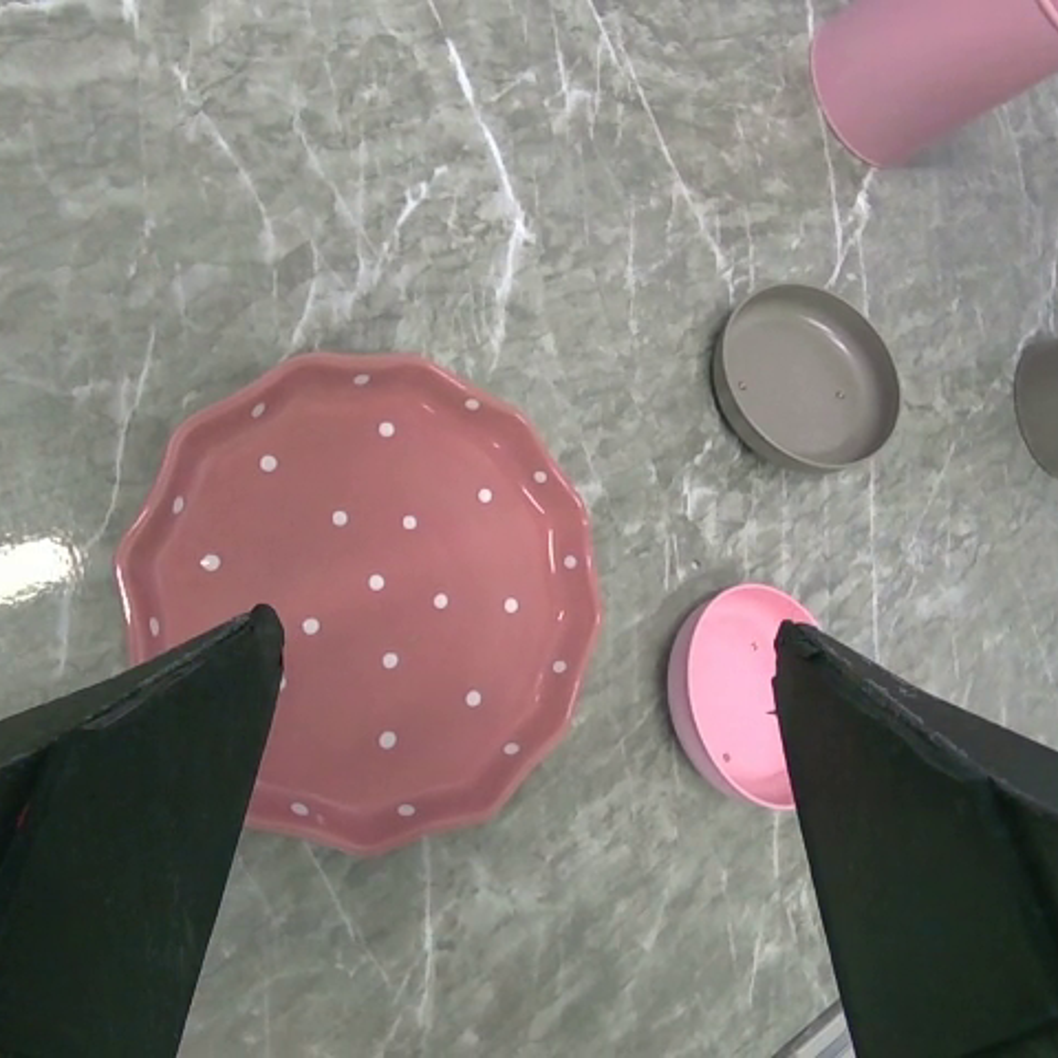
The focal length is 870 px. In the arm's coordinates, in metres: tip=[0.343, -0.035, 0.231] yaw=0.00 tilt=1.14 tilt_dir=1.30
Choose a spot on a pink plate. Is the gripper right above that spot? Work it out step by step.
Pink plate: at (369, 497)
Going straight down, the gripper lands at: (265, 664)
Offset right in the image ≈ 0.034 m
Offset up in the image ≈ 0.070 m
Image right, in the arm's axes = (cos(yaw), sin(yaw)) = (cos(0.00), sin(0.00)) = (1.000, 0.000)
Image up, in the arm's axes = (-sin(yaw), cos(yaw)) = (0.000, 1.000)
Move = offset right * image right + offset up * image up = 0.034 * (1.000, 0.000) + 0.070 * (0.000, 1.000) = (0.034, 0.070) m
New position = tip + move = (0.343, -0.035) + (0.034, 0.070) = (0.377, 0.035) m
Length of the move = sqrt(0.034^2 + 0.070^2) = 0.078 m
Lined up (within 0.02 m)? 0.078 >= 0.02, so no
